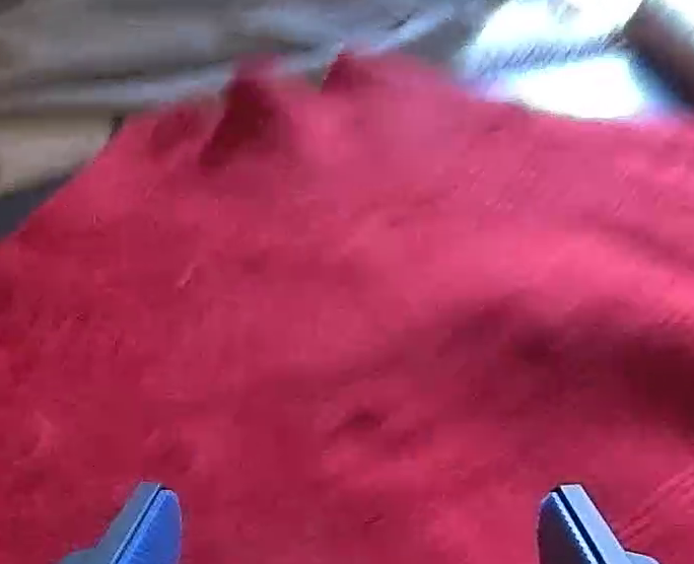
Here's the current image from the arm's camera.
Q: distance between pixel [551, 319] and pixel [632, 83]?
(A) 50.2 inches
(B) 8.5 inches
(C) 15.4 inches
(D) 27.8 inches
(B)
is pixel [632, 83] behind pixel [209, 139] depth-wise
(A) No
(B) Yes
(B)
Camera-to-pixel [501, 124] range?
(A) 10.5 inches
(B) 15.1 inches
(A)
